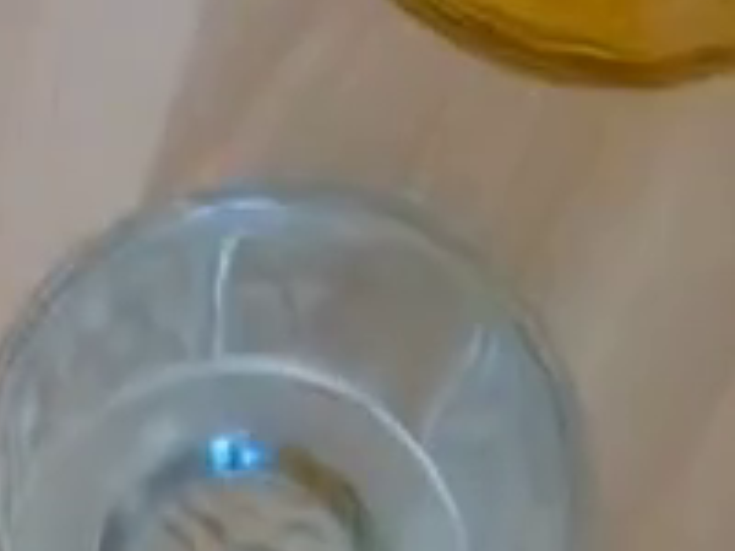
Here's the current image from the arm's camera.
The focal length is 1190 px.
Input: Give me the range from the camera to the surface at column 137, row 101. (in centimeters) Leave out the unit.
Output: 19.8
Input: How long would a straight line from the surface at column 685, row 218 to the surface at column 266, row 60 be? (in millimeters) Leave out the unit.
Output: 71
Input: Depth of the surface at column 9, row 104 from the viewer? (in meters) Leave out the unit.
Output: 0.239
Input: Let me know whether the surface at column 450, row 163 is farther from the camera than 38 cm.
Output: Nope.
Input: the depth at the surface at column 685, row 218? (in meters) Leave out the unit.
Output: 0.192
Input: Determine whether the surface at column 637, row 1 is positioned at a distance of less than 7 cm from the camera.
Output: Nope.
